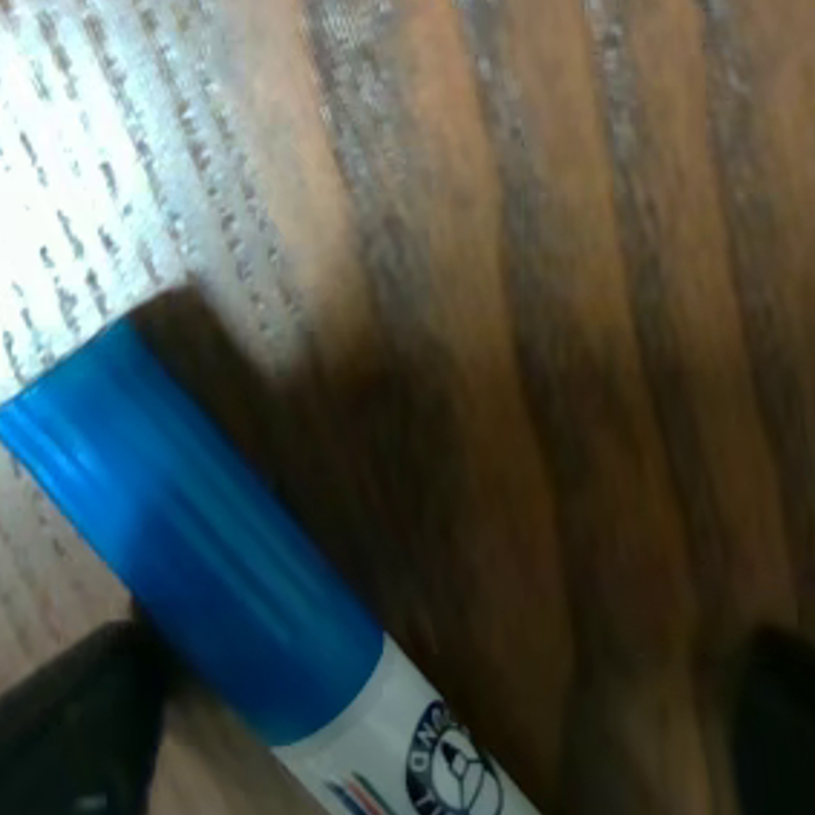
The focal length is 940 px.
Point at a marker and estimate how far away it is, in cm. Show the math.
Location: (113, 439)
Edges: (218, 690), (343, 585)
Apparent size = √((343 - 218)² + (690 - 585)²) = 163 px
Real size ≈ 1.4 cm
Depth = focal length × real size / apparent size = 940 × 1.4 / 163 = 8.1 cm
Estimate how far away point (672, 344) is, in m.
0.09
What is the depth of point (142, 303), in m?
0.09
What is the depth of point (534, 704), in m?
0.10
